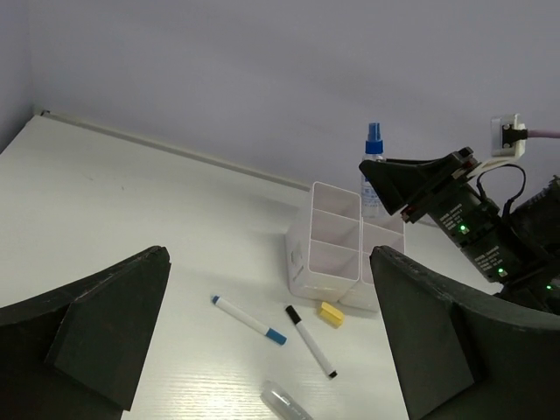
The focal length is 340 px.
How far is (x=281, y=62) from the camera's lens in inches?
24.85

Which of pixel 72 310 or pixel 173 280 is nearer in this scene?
pixel 72 310

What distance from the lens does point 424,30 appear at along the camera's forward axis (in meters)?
0.609

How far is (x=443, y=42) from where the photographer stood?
0.627 m

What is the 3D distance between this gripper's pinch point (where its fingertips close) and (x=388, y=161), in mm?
327

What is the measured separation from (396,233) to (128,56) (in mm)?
575

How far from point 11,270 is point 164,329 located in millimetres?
197

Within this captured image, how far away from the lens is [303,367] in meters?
0.484

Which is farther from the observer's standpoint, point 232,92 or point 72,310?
point 232,92

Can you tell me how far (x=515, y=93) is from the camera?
2.335ft

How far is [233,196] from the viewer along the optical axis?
0.681m

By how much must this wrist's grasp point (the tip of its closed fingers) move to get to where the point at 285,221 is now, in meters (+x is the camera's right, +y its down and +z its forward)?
(0.012, -0.003, 0.544)

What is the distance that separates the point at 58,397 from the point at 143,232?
48.4cm

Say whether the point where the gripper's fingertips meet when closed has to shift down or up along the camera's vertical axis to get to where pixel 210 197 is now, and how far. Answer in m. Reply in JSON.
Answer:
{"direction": "up", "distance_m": 0.050}

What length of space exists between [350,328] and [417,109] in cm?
47.4

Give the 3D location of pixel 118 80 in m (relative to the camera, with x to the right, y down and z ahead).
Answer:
(-0.305, -0.251, 0.630)

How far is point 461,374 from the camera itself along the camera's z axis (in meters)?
0.077

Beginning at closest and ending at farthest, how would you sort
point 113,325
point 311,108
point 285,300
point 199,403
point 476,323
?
point 476,323 < point 113,325 < point 199,403 < point 285,300 < point 311,108

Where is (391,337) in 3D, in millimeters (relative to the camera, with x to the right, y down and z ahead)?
(41, 46, 127)

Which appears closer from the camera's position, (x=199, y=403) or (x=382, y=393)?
(x=199, y=403)

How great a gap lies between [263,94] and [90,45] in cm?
31.3

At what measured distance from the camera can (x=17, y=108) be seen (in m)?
0.591

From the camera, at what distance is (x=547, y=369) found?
5.4cm

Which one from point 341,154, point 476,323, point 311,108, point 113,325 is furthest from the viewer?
point 341,154

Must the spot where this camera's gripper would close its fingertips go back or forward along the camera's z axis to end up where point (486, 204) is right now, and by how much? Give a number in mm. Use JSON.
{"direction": "forward", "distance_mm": 217}

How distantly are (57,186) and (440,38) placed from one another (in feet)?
2.308

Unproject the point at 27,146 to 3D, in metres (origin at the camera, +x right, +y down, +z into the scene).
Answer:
(-0.416, -0.112, 0.552)
